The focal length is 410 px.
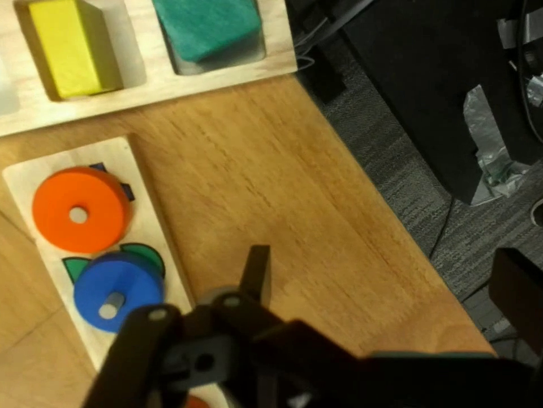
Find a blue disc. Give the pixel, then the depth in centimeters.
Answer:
(97, 289), 18.7 centimeters

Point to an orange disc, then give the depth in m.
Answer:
(97, 198), 0.176 m

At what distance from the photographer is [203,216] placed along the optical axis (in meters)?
0.204

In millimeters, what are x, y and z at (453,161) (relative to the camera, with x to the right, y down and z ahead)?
(130, -30, 287)

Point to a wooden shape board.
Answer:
(150, 85)

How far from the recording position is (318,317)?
8.79 inches

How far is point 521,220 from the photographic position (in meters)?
1.074

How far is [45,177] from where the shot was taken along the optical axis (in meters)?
0.183

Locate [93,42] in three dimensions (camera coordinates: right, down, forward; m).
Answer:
(-0.068, -0.062, 0.167)

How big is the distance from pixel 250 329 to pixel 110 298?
10.4 cm

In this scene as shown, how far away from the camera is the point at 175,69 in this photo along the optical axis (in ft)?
0.600

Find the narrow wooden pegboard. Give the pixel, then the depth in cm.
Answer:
[111,152], 18.2 cm

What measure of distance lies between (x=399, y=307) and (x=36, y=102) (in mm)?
199

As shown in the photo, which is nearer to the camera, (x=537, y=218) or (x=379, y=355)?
(x=379, y=355)

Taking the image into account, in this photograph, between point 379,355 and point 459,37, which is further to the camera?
point 459,37

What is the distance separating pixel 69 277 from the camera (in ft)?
0.641

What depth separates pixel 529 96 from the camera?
0.277 metres

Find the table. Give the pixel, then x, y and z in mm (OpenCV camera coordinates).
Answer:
(280,170), at (4, -16, 200)

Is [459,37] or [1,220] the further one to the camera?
[459,37]

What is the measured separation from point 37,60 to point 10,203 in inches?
2.56

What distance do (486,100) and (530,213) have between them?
0.974m

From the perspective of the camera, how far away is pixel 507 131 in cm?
28.4
